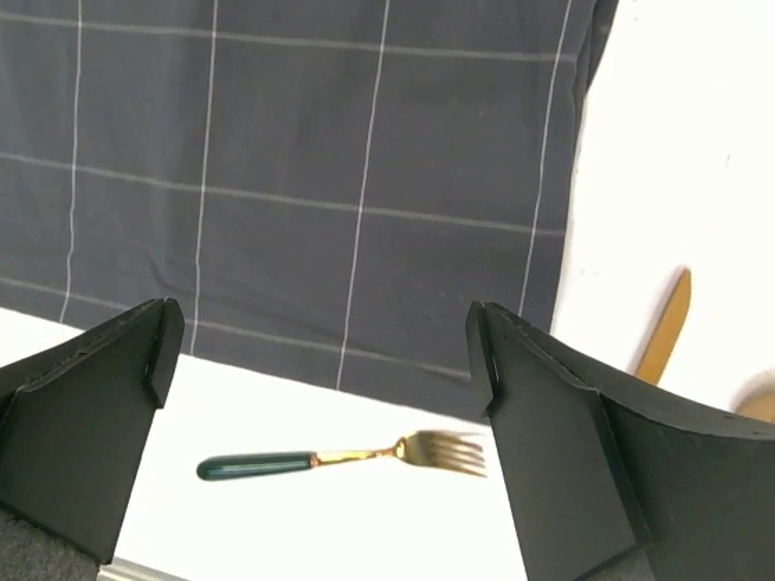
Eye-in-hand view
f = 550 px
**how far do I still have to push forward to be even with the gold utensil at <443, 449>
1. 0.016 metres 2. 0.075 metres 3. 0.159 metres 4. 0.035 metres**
4

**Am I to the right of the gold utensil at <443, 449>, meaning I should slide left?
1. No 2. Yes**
1

